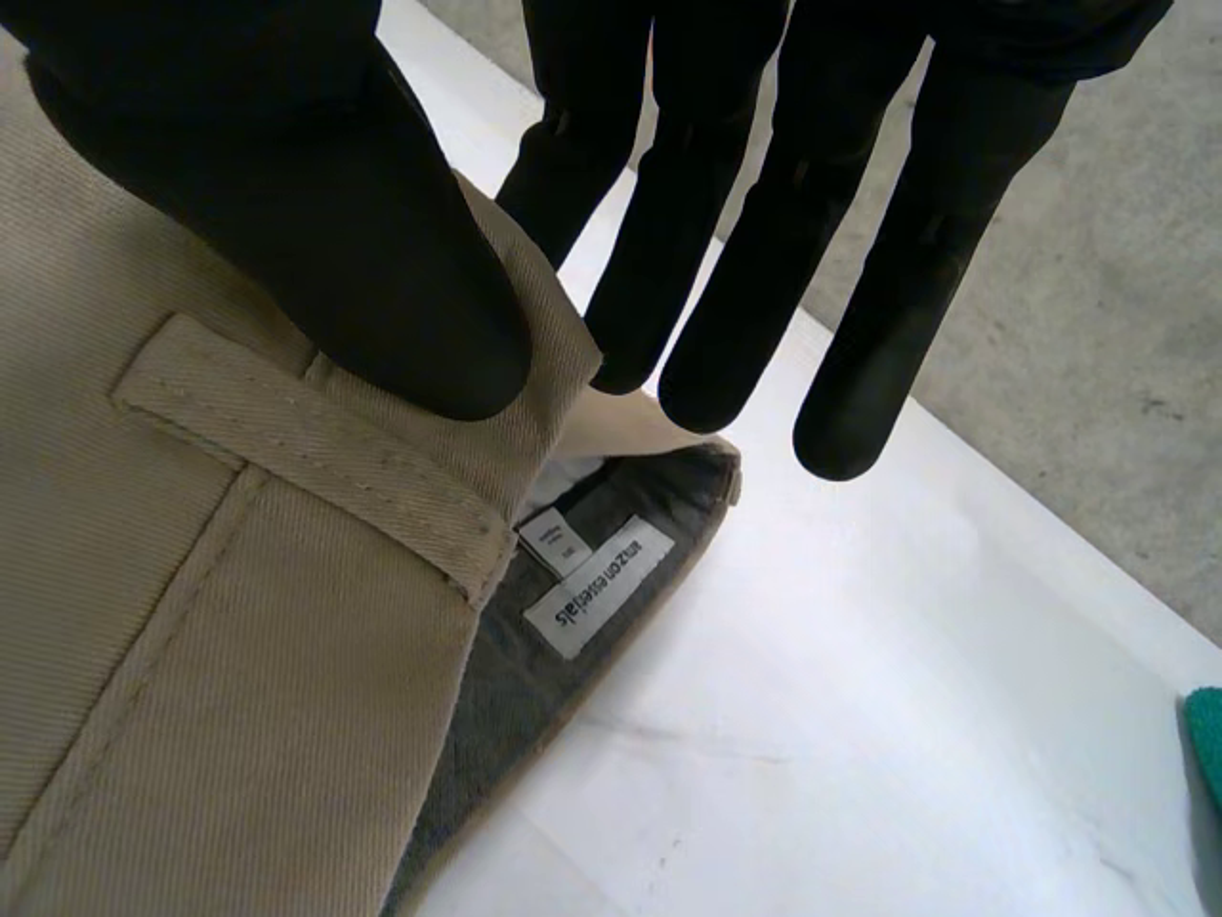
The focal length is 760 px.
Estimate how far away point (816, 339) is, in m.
0.588
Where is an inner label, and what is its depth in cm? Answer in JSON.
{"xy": [594, 602], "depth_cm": 22.3}
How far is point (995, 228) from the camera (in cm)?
55.8
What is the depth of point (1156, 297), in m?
0.529
